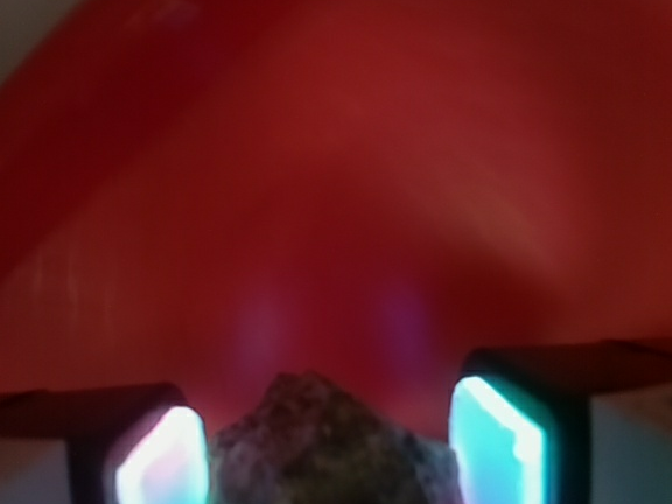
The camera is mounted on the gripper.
Question: Find the depth of the red tray @ column 345, row 144.
Answer: roughly 84 mm

Question: How far does the red tray @ column 345, row 144 sit from the spot at column 373, row 373?
Answer: roughly 54 mm

Question: Give the depth of the spot at column 373, row 373 relative to the camera.
Answer: roughly 91 mm

Question: Is the camera more than 190 mm away from the spot at column 96, row 212? Yes or no?
Answer: no

Question: Estimate the camera's range to the spot at column 4, row 310.
Answer: roughly 89 mm

Question: Let me know whether the spot at column 466, row 86 is farther from the camera than 50 mm. Yes or no?
Answer: yes

